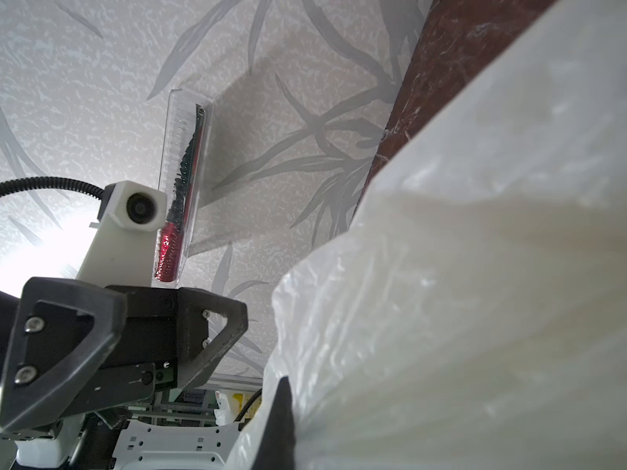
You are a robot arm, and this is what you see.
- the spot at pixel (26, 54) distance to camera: 0.422 meters
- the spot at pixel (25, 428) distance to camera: 0.104 meters
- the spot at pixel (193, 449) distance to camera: 0.405 meters
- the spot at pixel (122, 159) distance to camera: 0.515 meters
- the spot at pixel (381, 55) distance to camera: 0.523 meters
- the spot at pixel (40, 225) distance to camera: 0.539 meters
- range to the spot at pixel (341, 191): 0.622 meters
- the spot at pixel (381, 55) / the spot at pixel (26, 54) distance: 0.639 meters
